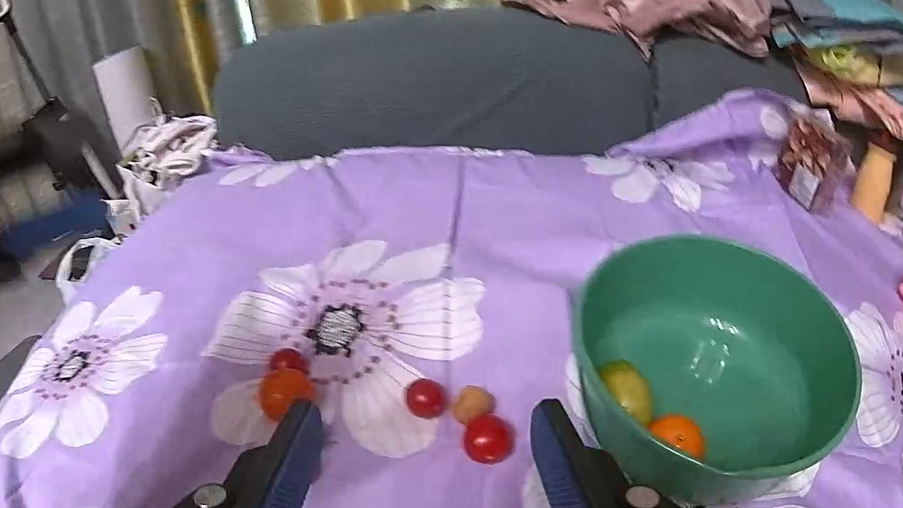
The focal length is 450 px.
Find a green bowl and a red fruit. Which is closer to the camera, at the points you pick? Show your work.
Green bowl: pixel (738, 346), depth ≈ 30.1 cm
Red fruit: pixel (488, 439), depth ≈ 26.3 cm
Compare the depths: 26.3 < 30.1
Answer: red fruit
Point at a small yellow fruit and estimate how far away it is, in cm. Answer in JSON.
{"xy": [623, 383], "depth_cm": 24.8}
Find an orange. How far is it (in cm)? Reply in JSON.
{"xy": [680, 432], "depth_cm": 22.5}
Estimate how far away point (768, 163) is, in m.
0.526
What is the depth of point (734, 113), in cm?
50.1
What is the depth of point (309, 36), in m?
0.688
